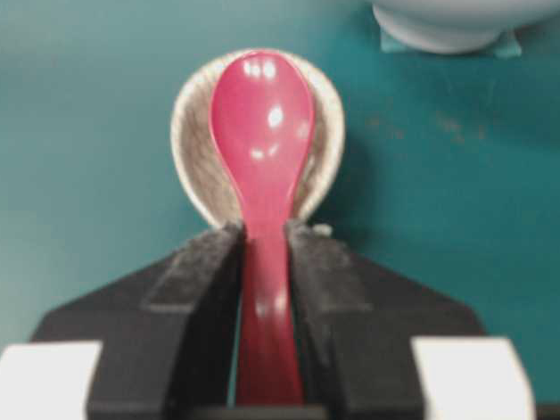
Input: I want to know how far the spot at (549, 207) is from the camera. (in metres) Answer in a sentence.
Output: That's 0.227 metres.
Input: How far into the scene is the spot at (308, 53), counting from the camera? (in metres) Answer in a sentence.
Output: It's roughly 0.279 metres from the lens.
Input: What distance separates the spot at (185, 220) from the camera? (in metres) Answer in a sentence.
Output: That's 0.221 metres.
Input: Tell me how far into the scene the spot at (69, 245) sits, measured from the camera. (in metres) Tell me briefly.
Output: Roughly 0.214 metres from the viewpoint.
